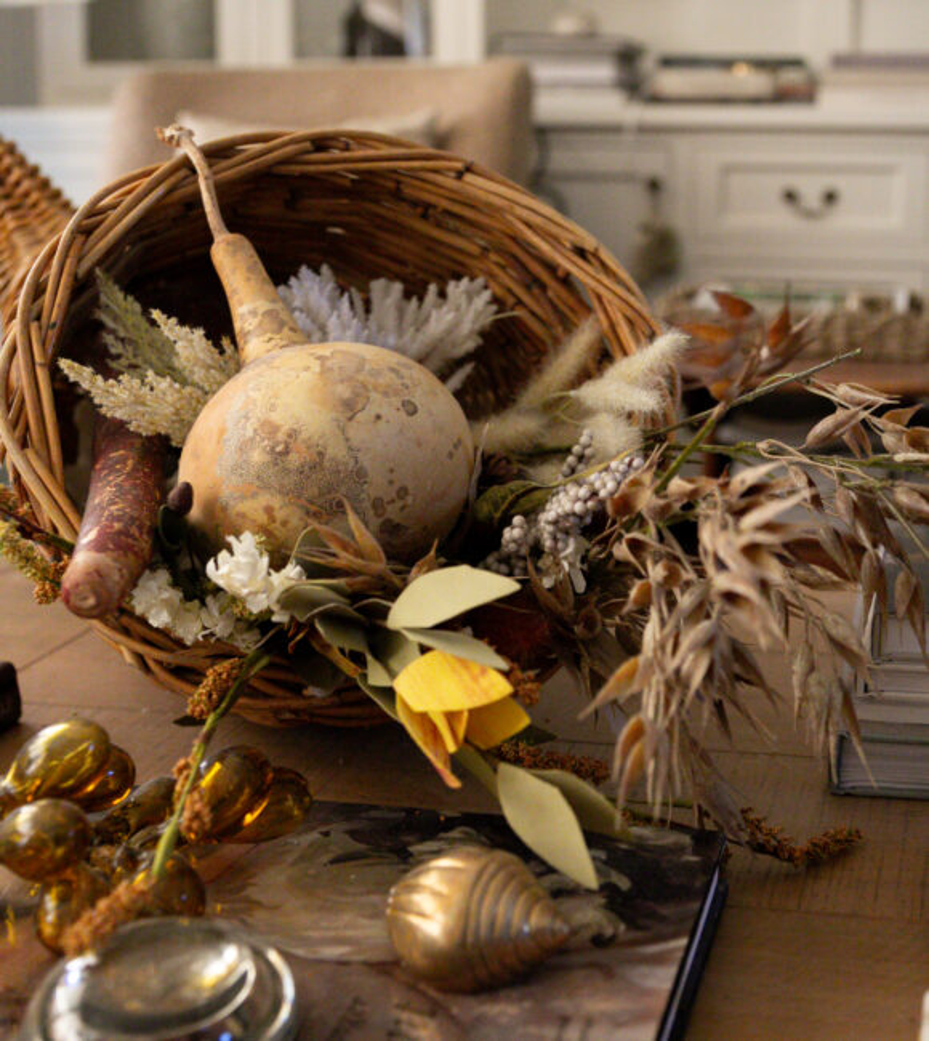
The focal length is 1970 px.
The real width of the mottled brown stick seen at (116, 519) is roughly four centimetres.
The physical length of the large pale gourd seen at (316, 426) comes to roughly twenty-seven centimetres.
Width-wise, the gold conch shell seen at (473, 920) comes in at six centimetres.
